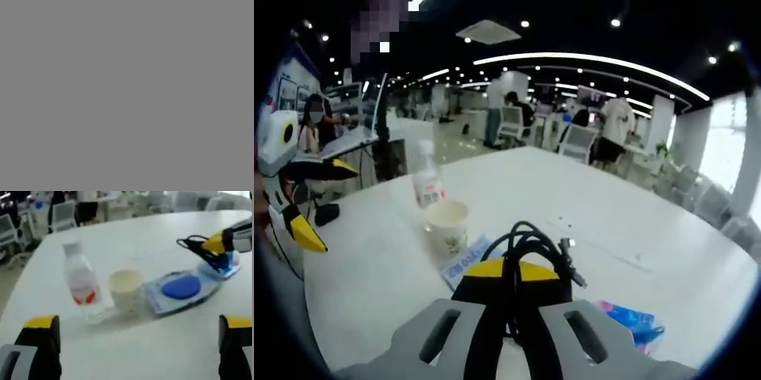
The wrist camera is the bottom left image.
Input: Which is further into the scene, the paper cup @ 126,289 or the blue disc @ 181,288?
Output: the blue disc
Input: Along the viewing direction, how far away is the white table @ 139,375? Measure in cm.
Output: 20.1 cm
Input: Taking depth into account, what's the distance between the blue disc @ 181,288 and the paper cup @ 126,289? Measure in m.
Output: 0.151 m
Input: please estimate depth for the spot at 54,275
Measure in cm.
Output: 45.3 cm
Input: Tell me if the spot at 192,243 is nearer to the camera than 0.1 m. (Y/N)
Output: N
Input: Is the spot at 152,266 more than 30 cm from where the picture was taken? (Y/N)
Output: Y
